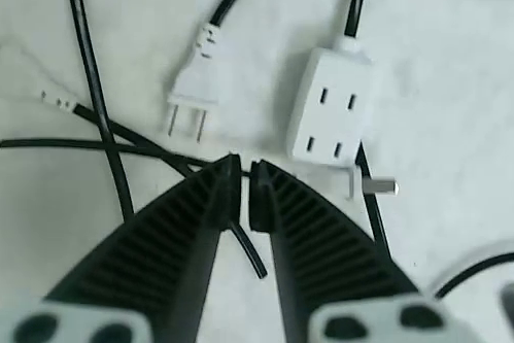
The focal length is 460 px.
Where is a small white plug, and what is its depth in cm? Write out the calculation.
Location: (198, 82)
Edges: (178, 74), (219, 92)
Apparent size = √((219 − 178)² + (92 − 74)²) = 45 px
Physical size ≈ 1.9 cm
Distance from the camera = focal length × physical size ÷ apparent size = 460 × 1.9 ÷ 45 = 19.4 cm
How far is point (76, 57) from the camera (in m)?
0.205
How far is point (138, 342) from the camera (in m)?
0.070
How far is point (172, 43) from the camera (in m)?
0.202
